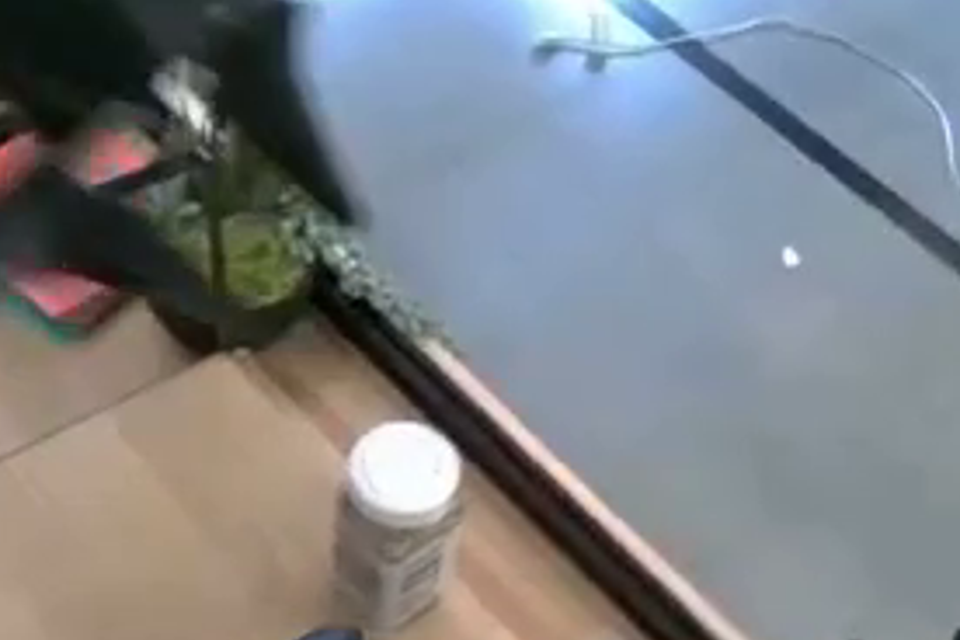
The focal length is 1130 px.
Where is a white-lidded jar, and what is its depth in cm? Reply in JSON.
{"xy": [405, 520], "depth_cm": 45.1}
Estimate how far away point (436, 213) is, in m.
1.914
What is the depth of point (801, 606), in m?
1.581
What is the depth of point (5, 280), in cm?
31.6
